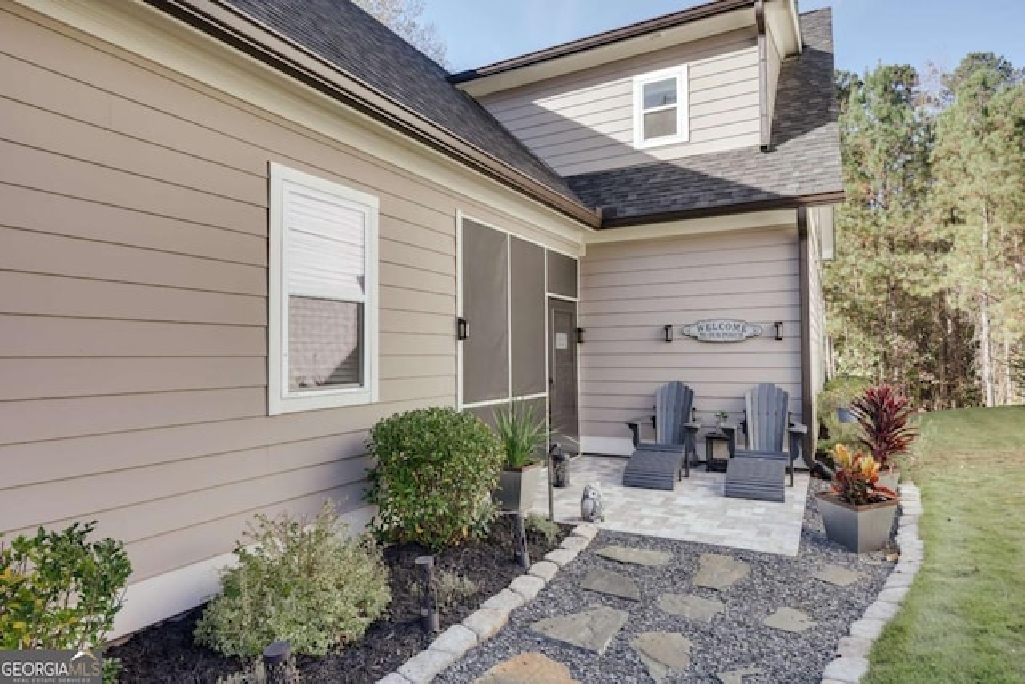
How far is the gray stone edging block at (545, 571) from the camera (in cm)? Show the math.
Endpoints: (532, 564), (555, 575)
Actual size ~ 15.3 cm
Size in pixels = sqrt((555 - 532)**2 + (575 - 564)**2) = 25 px
Focal length ~ 570 px
Depth = focal length * actual size / size in pixels = 570 * 15.3 / 25 = 348.8 cm
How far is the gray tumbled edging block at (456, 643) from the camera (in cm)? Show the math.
Endpoints: (431, 649), (464, 626)
Actual size ~ 18.6 cm
Size in pixels = sqrt((464 - 431)**2 + (649 - 626)**2) = 40 px
Depth = focal length * actual size / size in pixels = 570 * 18.6 / 40 = 265.1 cm
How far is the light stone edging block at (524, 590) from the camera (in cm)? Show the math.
Endpoints: (515, 578), (536, 596)
Actual size ~ 15.6 cm
Size in pixels = sqrt((536 - 515)**2 + (596 - 578)**2) = 28 px
Depth = focal length * actual size / size in pixels = 570 * 15.6 / 28 = 317.6 cm
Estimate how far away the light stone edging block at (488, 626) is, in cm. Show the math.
Endpoints: (505, 613), (480, 640)
Actual size ~ 18.1 cm
Size in pixels = sqrt((505 - 480)**2 + (640 - 613)**2) = 37 px
Depth = focal length * actual size / size in pixels = 570 * 18.1 / 37 = 278.8 cm
